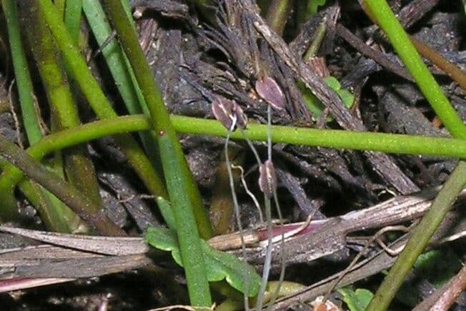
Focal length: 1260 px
The estimated depth of the brown twig at (335, 108) from the camera is nine centimetres.
